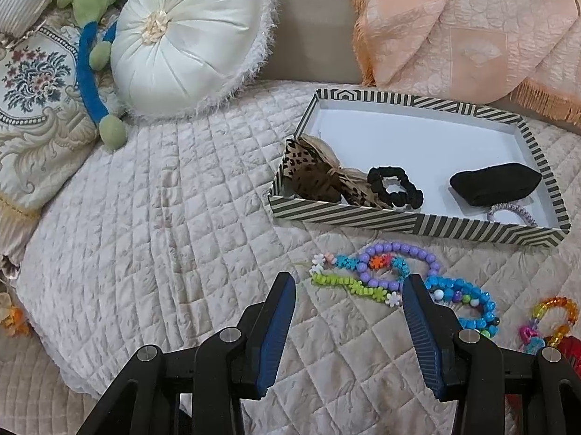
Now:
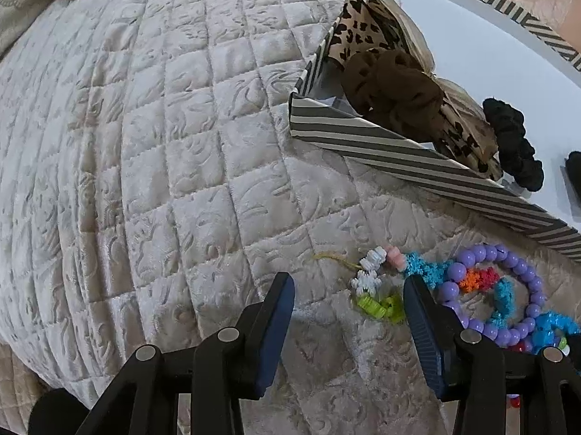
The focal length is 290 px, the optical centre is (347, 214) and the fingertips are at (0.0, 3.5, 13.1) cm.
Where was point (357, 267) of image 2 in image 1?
[311, 264]
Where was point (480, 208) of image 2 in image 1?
[376, 226]
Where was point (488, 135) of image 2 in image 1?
[371, 188]
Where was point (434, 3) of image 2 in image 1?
[351, 116]
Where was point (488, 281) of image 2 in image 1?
[388, 260]
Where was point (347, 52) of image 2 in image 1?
[293, 170]
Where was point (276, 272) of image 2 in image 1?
[277, 274]
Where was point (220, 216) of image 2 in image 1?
[246, 256]
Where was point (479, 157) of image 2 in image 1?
[370, 201]
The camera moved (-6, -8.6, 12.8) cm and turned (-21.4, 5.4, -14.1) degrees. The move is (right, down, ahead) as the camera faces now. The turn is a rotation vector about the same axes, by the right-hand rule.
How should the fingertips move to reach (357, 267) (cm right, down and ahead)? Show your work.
Same point in image 1: (311, 264)
Lens distortion: small
Corrected for the turn = (311, 264) rotated by (21.4, -5.4, 14.1) degrees = (284, 141)
Disparity in y = 141 - 267 = -126 px
Pixels from centre = 141 - 214 = -73 px
Depth = (focal length × move down - pixels from centre × move ahead) / disparity = (290 × (-8.6) - (-73) × 12.8) / (-126) = (-2494 - (-934.4)) / (-126) = -1559.6 / (-126) = 12.4 cm
Right of the camera = (x - centre x) × depth / focal length = (357 - 347) × 12.4 / 290 = 0.4 cm
Down from the camera = (y - centre y) × depth / focal length = (267 - 214) × 12.4 / 290 = 2.3 cm
Offset = (right, down, depth) - fingertips = (0.4, 2.3, 12.4) - (0.0, 3.5, 13.1) = (0.4, -1.2, -0.7) cm
Between the fingers? maybe
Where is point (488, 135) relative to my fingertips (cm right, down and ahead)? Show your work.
Same point in image 1: (371, 188)
Lens distortion: too large to triangulate
Depth ≈ 14.1 cm
Right of the camera ≈ 7.7 cm
Down from the camera ≈ -4.3 cm
Offset = (right, down, depth) - fingertips = (7.7, -4.3, 14.1) - (0.0, 3.5, 13.1) = (7.7, -7.8, 1.0) cm
Between the fingers? no
